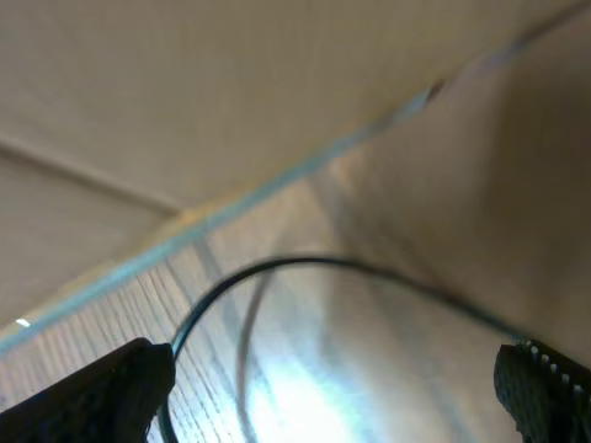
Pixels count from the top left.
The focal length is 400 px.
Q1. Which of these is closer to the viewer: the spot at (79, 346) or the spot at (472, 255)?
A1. Pretty sure it's the spot at (472, 255).

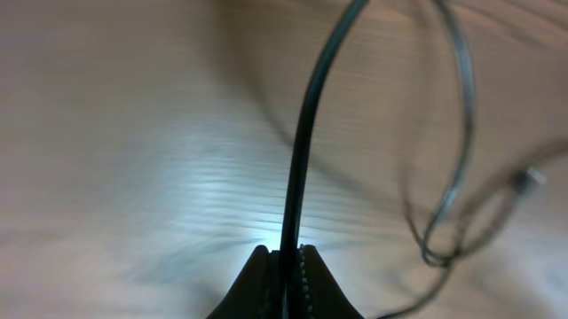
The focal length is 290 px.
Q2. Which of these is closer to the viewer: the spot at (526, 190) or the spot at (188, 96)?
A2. Pretty sure it's the spot at (188, 96).

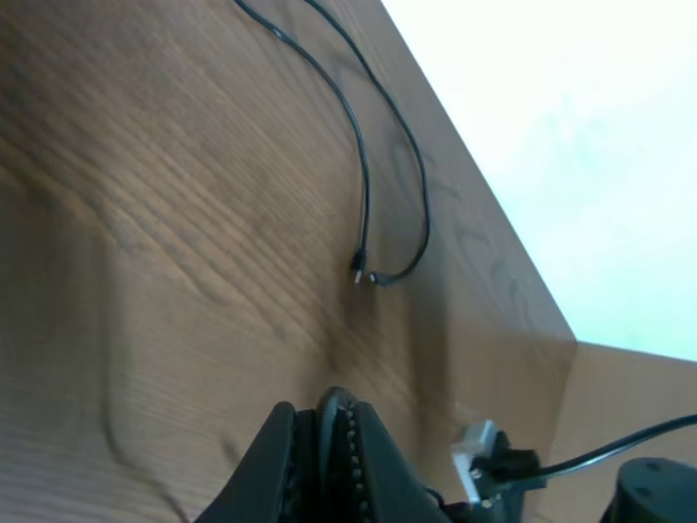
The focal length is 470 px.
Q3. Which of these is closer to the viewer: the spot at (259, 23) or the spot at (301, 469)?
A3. Pretty sure it's the spot at (301, 469).

